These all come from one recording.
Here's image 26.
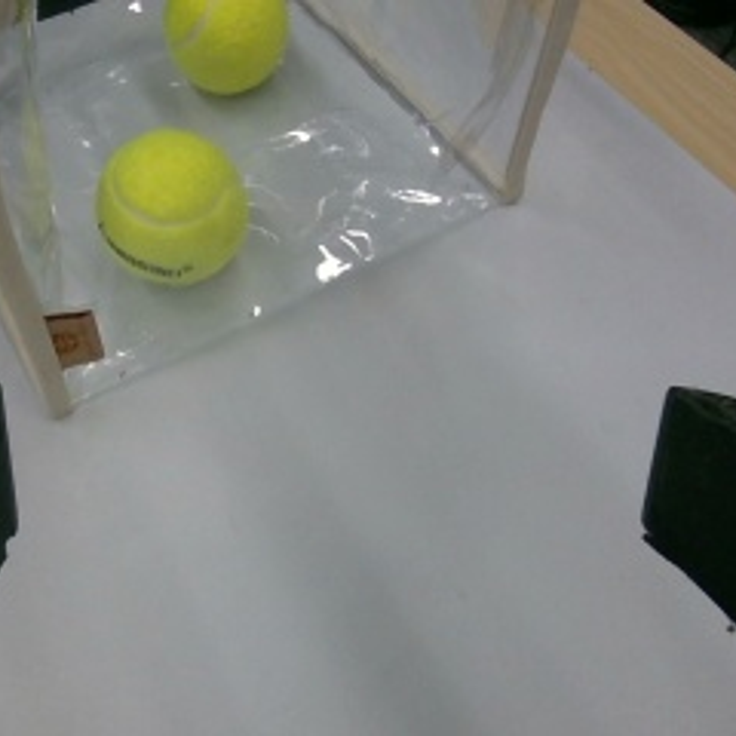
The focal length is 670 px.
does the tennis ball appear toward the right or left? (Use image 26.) left
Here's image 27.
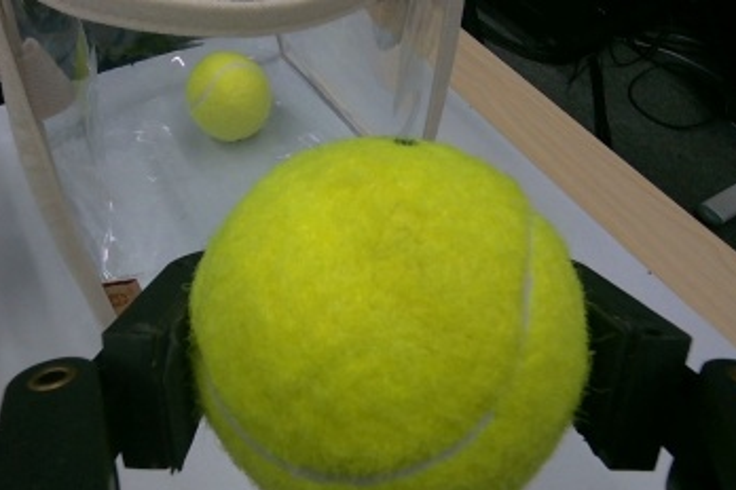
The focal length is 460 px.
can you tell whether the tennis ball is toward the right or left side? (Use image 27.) left
